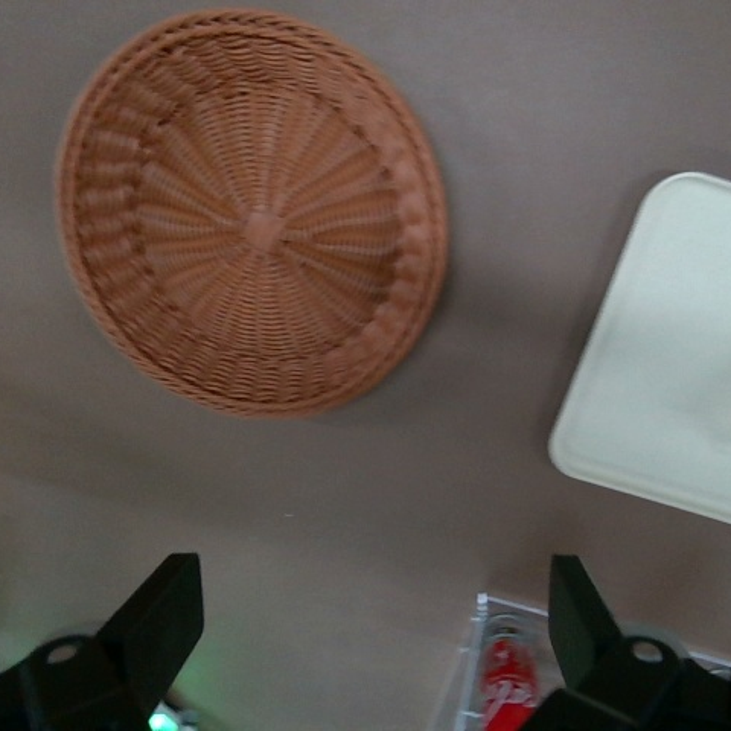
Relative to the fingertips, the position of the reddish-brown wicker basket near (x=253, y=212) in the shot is higher.
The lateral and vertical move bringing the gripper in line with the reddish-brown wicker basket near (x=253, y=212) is 12.3cm to the left and 12.8cm up.
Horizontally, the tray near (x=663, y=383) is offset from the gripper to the right.
